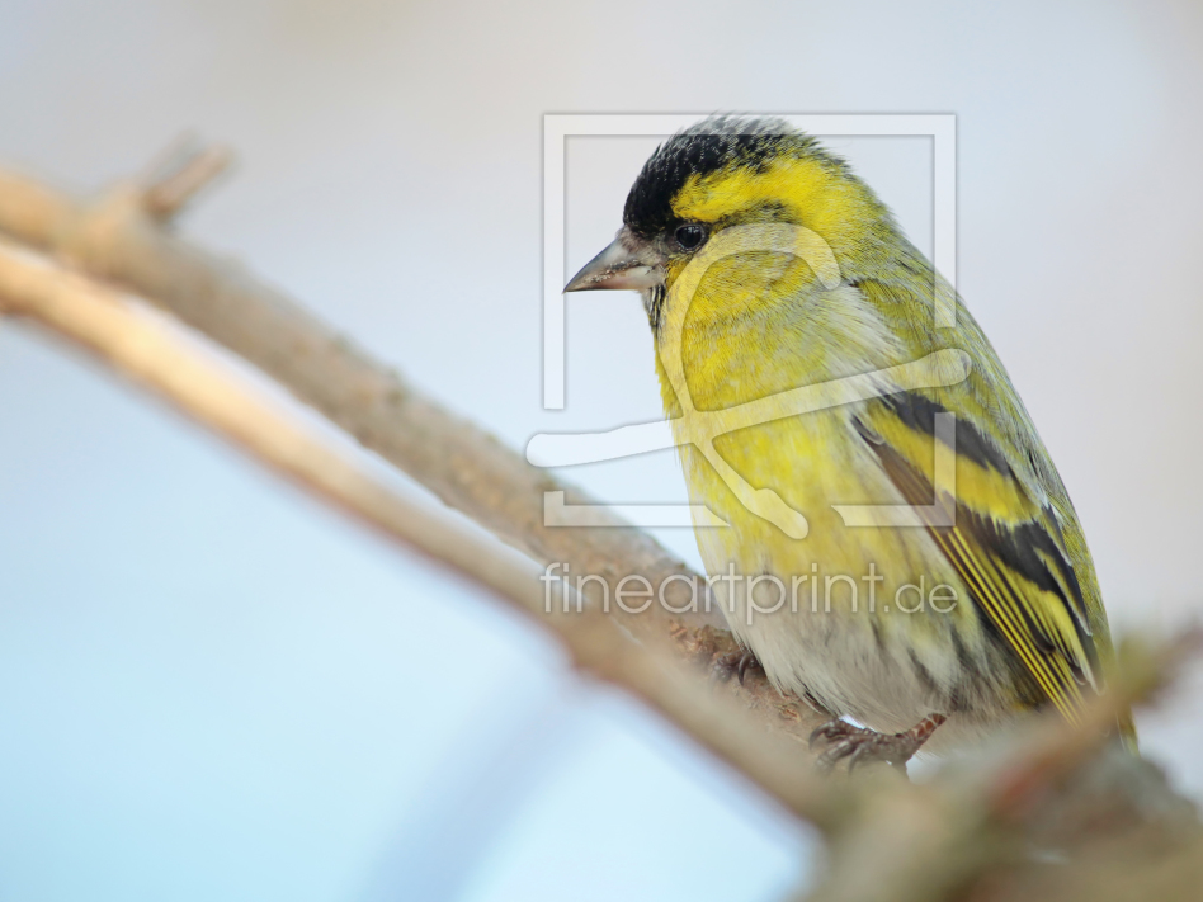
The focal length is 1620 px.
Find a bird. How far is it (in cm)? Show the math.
Position in the image: (853, 451)
Edges: (685, 130), (996, 728)
Size in pixels = √((996 - 685)² + (728 - 130)²) = 674 px
Physical size ≈ 9.0 cm
Depth = focal length · physical size / size in pixels = 1620 · 9.0 / 674 = 21.6 cm
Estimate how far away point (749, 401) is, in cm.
21.4
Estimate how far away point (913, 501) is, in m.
0.211
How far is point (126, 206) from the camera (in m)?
0.160
